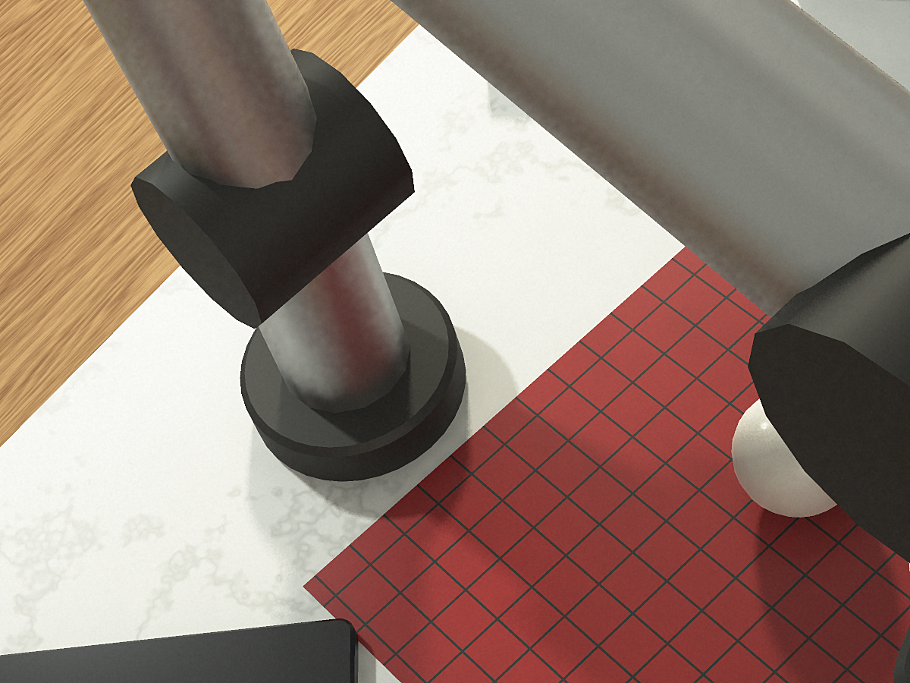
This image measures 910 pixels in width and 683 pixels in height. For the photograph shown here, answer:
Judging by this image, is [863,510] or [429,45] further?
[429,45]

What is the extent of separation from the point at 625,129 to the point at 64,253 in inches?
72.62

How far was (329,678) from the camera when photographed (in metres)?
1.03

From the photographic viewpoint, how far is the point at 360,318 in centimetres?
104.2

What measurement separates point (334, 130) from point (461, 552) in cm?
25.5

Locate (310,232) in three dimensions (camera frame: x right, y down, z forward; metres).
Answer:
(-0.071, -0.053, 0.958)

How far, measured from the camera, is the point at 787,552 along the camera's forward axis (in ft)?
3.40

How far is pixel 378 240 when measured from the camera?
1208 mm

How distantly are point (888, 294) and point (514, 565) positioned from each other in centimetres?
57.6

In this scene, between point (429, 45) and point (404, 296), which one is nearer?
point (404, 296)

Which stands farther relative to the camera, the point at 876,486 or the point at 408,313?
the point at 408,313

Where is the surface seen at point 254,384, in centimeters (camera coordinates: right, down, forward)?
(-11.5, 2.4, 112.1)

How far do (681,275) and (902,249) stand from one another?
63.0 centimetres

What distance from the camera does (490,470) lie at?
109.9cm

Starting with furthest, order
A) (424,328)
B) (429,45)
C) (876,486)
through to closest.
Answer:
(429,45), (424,328), (876,486)

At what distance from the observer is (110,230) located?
2338 mm

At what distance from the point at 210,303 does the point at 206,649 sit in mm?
242

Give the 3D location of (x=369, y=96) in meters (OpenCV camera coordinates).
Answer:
(-0.056, -0.159, 1.277)

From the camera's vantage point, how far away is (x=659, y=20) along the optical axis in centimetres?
55.3

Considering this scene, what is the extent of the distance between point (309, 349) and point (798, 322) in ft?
1.83

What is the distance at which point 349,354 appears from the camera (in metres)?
1.06

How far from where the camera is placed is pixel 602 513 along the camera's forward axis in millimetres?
1069

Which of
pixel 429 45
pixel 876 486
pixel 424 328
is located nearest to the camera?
pixel 876 486
